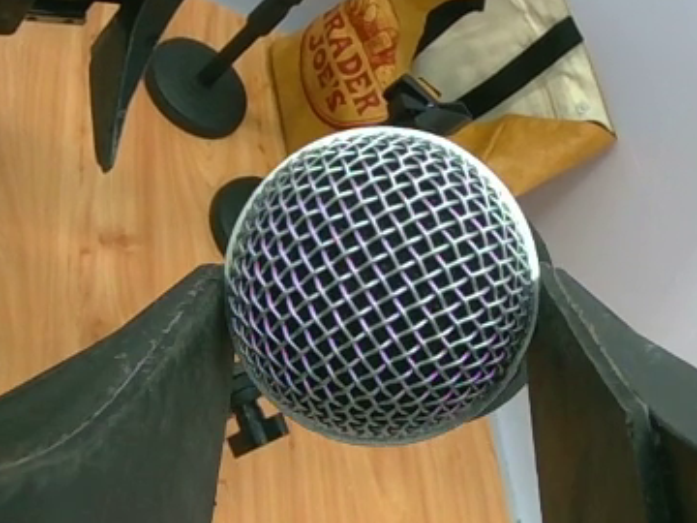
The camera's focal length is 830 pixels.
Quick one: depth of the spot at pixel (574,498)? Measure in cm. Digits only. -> 11
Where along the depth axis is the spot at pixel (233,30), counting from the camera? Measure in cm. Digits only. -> 89
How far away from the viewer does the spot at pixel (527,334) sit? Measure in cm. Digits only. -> 13
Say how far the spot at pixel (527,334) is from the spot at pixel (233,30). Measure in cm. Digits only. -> 82
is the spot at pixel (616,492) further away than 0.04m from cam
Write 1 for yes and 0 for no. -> 1
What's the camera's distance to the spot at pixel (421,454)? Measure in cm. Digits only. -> 80
